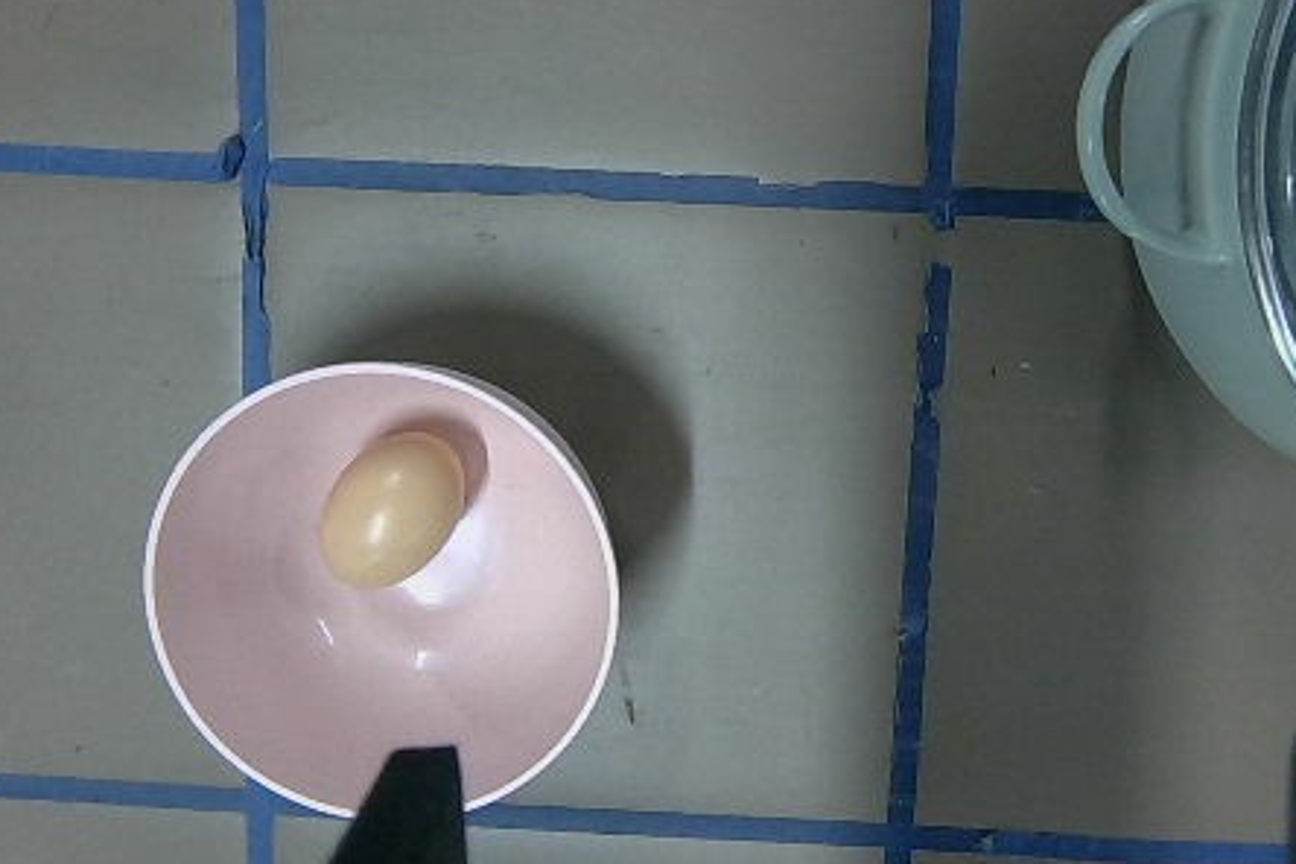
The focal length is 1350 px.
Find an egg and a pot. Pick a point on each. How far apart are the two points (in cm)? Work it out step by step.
Egg: pixel (392, 503), depth ≈ 44.8 cm
Pot: pixel (1192, 270), depth ≈ 38.7 cm
Offset across the image ≈ 25.7 cm
Depth offset = 44.8 − 38.7 = 6.1 cm
Total distance = √(offset across the image² + depth offset²) = √(25.7² + 6.1²) = 26.4 cm
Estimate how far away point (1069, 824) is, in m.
0.503
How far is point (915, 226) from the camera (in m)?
0.471
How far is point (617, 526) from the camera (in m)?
0.491
